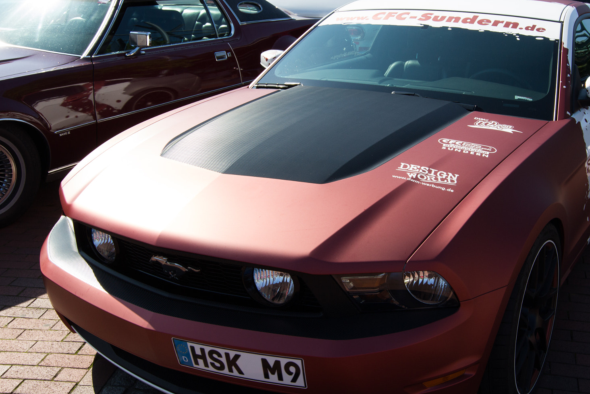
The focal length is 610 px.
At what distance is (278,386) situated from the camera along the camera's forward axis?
1.94 metres

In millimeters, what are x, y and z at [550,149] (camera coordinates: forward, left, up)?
(2517, -1085, 202)

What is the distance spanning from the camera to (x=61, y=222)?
2.74m

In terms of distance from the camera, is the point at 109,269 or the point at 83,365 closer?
the point at 109,269

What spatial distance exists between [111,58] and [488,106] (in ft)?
10.2

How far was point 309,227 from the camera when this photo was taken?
1982mm

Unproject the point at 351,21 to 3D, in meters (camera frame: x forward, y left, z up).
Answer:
(3.63, -0.34, 1.05)

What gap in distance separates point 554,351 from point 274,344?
169 centimetres

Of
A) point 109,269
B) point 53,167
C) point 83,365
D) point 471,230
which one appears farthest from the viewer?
point 53,167

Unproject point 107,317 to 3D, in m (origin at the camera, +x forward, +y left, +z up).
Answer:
(2.19, 0.65, -0.42)

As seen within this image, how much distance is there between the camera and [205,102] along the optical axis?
3.38 metres

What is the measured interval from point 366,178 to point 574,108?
1.30m

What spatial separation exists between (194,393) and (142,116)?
335 cm

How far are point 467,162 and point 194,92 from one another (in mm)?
3509

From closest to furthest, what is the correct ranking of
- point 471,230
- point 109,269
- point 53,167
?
1. point 471,230
2. point 109,269
3. point 53,167

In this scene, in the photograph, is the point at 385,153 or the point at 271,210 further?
the point at 385,153

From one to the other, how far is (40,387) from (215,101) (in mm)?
1622

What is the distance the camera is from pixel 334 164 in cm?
233

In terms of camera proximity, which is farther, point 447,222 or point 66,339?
point 66,339

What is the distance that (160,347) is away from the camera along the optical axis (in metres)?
2.05

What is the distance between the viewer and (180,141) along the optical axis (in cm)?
272

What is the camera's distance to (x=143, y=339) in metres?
2.08

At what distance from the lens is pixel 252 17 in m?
6.14
